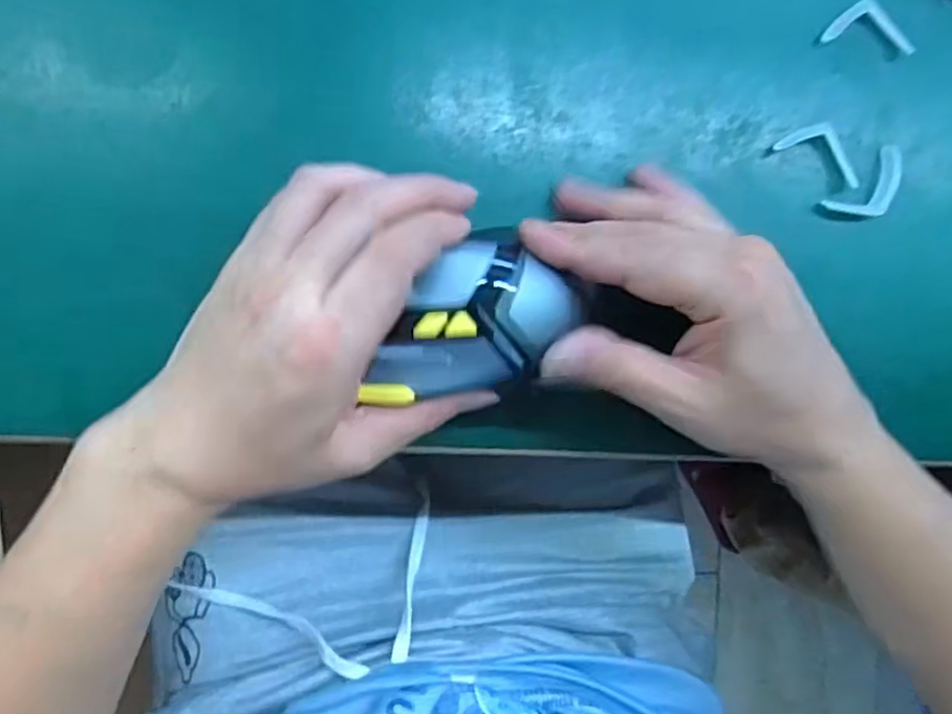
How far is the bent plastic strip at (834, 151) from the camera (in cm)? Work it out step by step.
Opposite edges: (773, 143), (859, 184)
True span ~ 4.7 cm
Span in pixels = sqrt((859 - 773)**2 + (184 - 143)**2) = 95 px
Focal length ~ 690 px
Depth = focal length * true span / span in pixels = 690 * 4.7 / 95 = 34.1 cm
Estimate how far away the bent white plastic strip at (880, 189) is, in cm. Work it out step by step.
Opposite edges: (827, 214), (899, 150)
True span ~ 4.9 cm
Span in pixels = sqrt((899 - 827)**2 + (214 - 150)**2) = 96 px
Depth = focal length * true span / span in pixels = 690 * 4.9 / 96 = 35.2 cm
